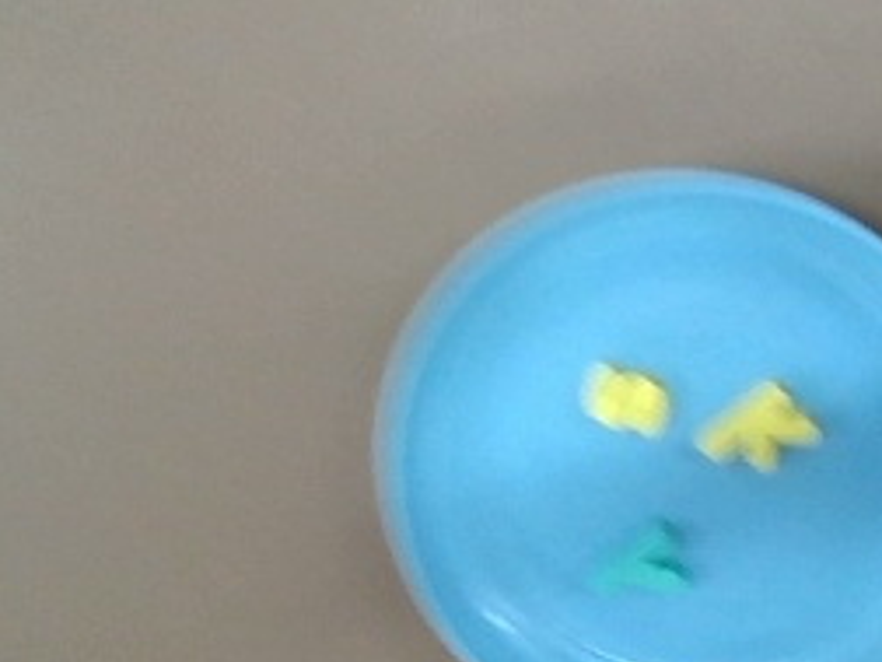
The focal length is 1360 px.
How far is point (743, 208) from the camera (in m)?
0.406
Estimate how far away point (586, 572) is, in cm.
45.7
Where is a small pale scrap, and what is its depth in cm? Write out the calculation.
Pixel: (761, 425)
Edges: (727, 461), (796, 406)
Size in the image = √((796 − 727)² + (461 − 406)²) = 88 px
Physical size ≈ 2.8 cm
Distance from the camera = focal length × physical size / size in the image = 1360 × 2.8 / 88 = 43.3 cm
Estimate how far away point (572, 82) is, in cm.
42.9
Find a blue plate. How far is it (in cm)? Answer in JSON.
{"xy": [691, 611], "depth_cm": 45.2}
